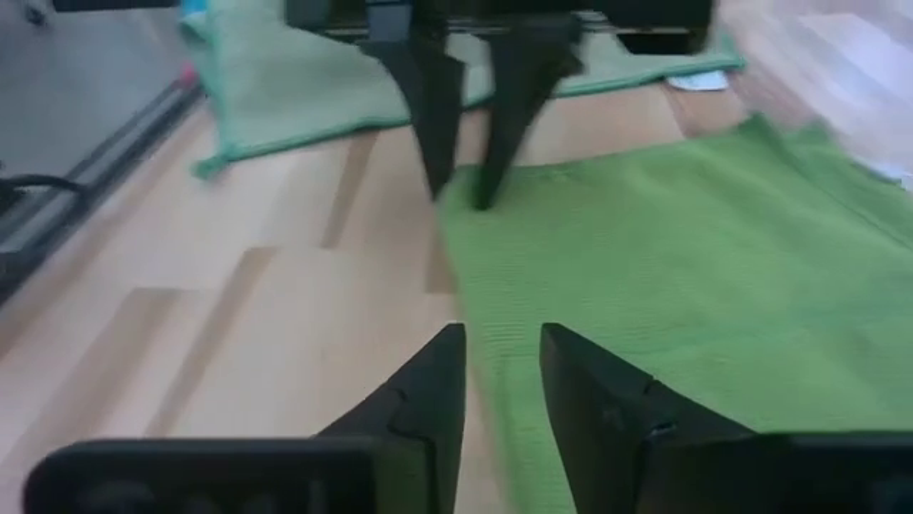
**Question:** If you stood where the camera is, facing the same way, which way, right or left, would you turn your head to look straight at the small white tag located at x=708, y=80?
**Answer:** Right.

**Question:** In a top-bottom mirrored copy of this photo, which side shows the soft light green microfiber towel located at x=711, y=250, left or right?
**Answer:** Right.

